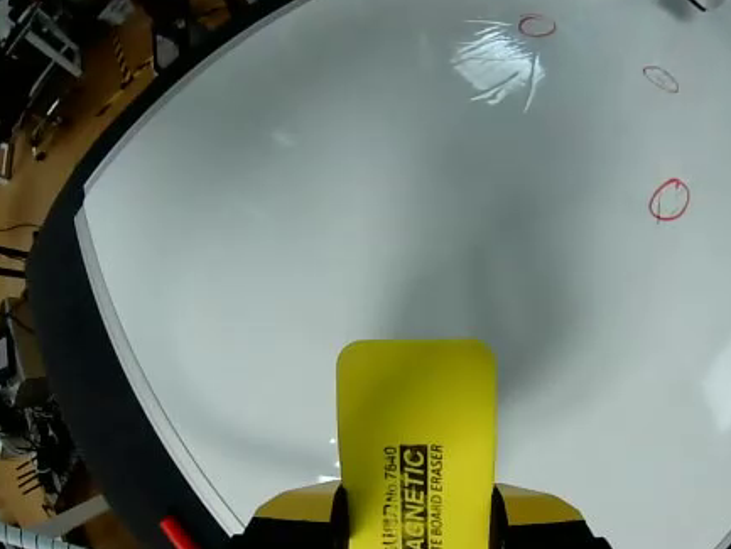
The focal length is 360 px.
How much distance separates the camera from the surface at x=721, y=370?
13.7 cm

Estimate the real-world distance between the surface at x=262, y=257 and the surface at x=525, y=110.
18.0 cm

What's the spatial distance between the surface at x=341, y=90 and the surface at x=330, y=500?
22.3 cm

For this image, is the camera closer to the surface at x=330, y=500 or not, when compared with the surface at x=525, y=110? (yes/no)
yes

Give the 3D distance separating the surface at x=512, y=288 and the surface at x=721, y=370.
16.4 cm

